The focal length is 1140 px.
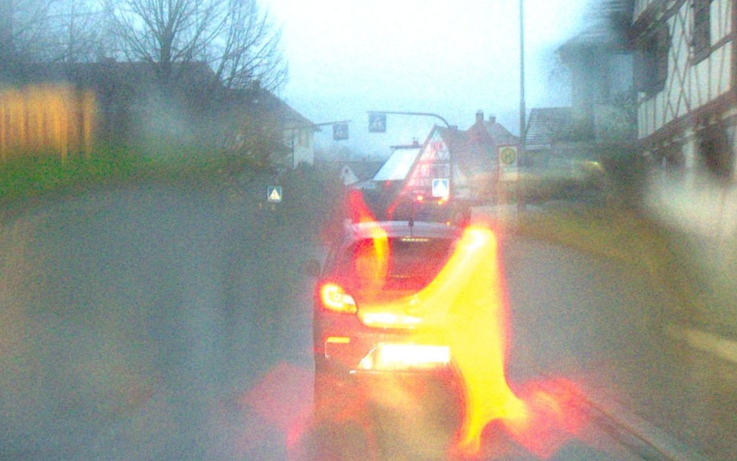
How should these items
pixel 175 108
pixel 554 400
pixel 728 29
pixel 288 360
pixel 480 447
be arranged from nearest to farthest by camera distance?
pixel 480 447, pixel 288 360, pixel 554 400, pixel 728 29, pixel 175 108

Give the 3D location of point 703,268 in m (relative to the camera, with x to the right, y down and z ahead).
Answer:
(4.68, 0.50, 15.81)

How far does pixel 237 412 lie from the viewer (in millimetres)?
8747

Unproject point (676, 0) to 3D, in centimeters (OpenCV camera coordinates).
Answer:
(526, -373, 1922)

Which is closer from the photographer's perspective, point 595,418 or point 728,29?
point 595,418

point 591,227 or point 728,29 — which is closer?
point 728,29

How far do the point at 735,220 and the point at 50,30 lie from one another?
14.1 metres

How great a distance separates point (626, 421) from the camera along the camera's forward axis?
869cm

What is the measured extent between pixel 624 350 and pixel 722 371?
1075 mm

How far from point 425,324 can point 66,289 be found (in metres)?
12.9

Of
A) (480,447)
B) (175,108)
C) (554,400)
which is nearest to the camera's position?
(480,447)

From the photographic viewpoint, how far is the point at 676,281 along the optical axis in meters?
17.5

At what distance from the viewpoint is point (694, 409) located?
8937mm

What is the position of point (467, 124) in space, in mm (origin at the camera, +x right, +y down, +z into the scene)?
(4631, -4693, 52895)

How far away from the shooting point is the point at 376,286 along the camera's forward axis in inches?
341

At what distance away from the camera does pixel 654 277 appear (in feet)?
60.5

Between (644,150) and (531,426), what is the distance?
594 inches

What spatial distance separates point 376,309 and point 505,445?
1504mm

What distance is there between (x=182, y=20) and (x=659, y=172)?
18.7m

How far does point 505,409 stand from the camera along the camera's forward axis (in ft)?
28.1

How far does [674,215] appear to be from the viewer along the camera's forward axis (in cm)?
1957

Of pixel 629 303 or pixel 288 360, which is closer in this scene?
pixel 288 360

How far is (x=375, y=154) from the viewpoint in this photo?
53071 mm
